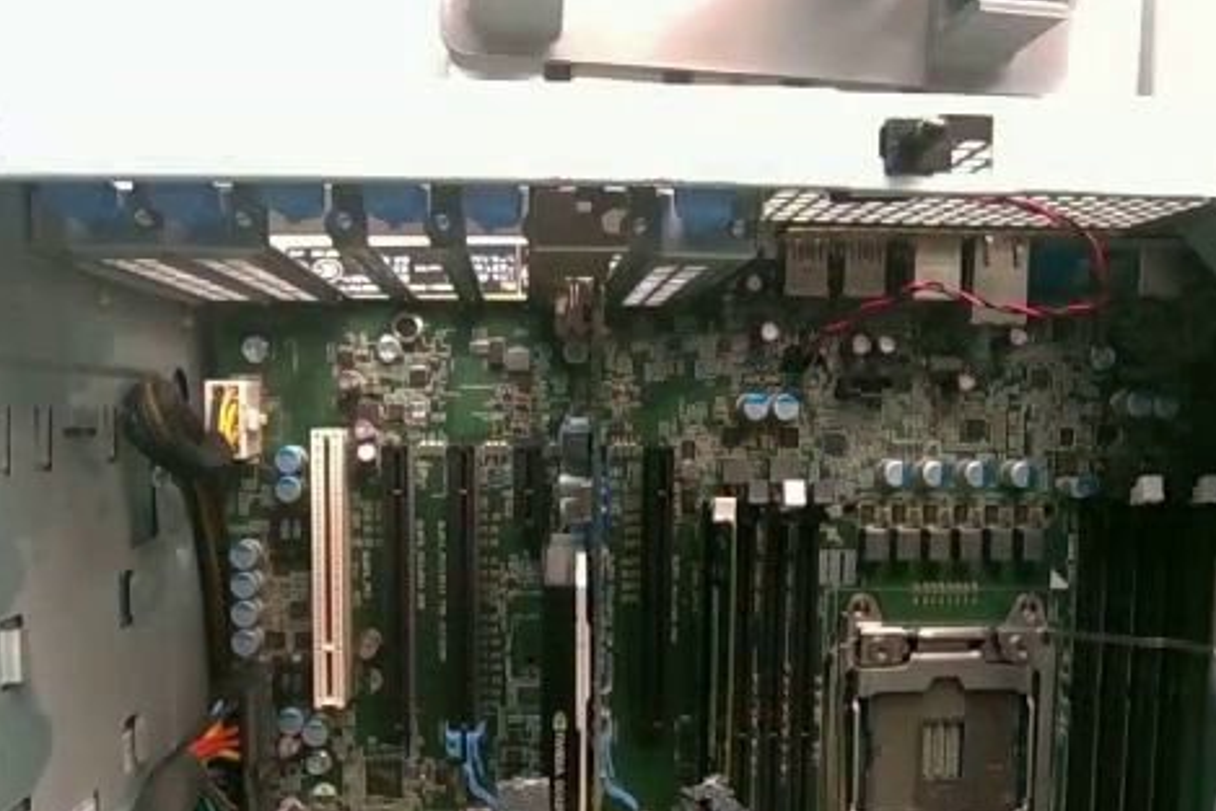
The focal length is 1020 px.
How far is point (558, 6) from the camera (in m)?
0.306
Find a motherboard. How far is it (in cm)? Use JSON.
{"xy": [579, 563], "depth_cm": 25.4}
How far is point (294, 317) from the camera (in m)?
0.318
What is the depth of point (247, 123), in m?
0.167
